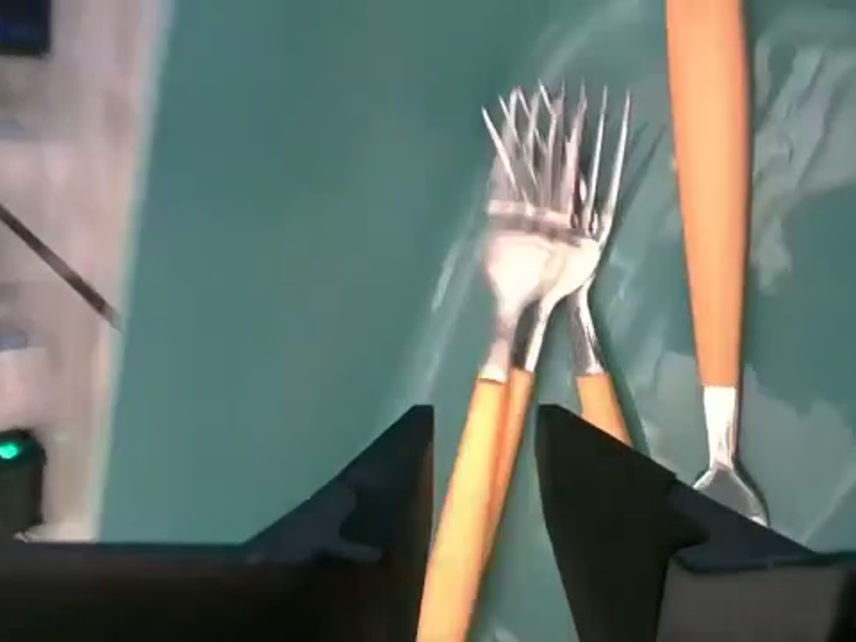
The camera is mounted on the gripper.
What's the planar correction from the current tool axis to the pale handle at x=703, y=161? 6.6 centimeters right, 4.4 centimeters up.
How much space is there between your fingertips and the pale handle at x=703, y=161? About 10.7 centimeters.
